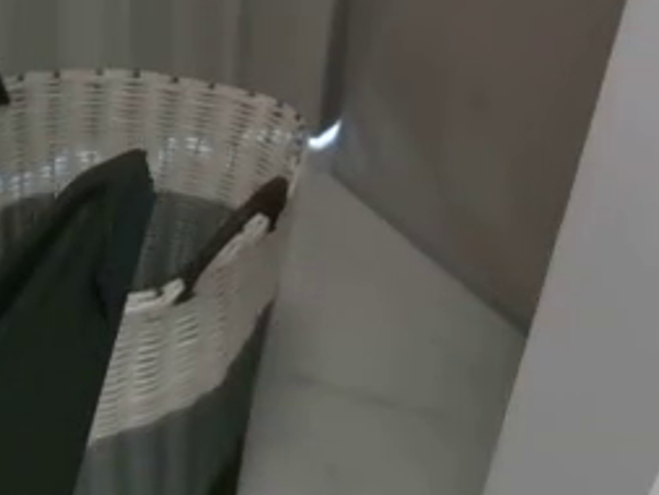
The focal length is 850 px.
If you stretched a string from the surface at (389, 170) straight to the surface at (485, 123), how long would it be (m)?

0.27 meters

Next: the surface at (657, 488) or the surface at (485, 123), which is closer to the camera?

the surface at (657, 488)

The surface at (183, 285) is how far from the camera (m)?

0.65 meters

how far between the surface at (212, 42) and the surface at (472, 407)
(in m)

0.80 meters

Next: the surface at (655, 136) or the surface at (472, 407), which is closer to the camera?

the surface at (655, 136)

